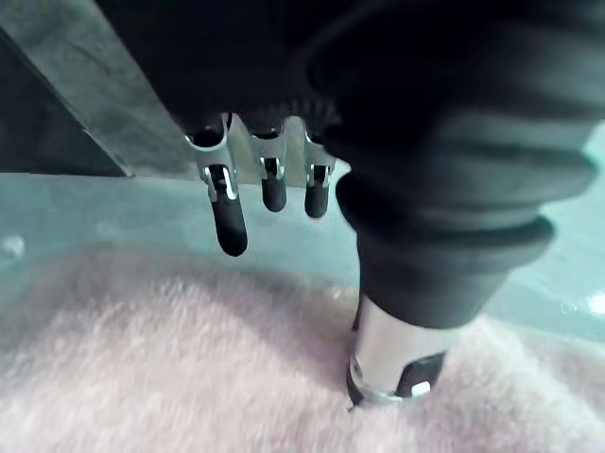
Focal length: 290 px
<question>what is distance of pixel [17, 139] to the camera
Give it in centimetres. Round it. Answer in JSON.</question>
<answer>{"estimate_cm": 19}</answer>
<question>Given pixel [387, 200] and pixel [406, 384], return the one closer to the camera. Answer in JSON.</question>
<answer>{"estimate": "pixel [387, 200]"}</answer>
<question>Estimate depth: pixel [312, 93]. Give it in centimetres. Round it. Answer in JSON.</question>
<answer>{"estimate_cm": 6}</answer>
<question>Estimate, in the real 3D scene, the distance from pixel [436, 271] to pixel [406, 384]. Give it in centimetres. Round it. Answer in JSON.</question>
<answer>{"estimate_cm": 5}</answer>
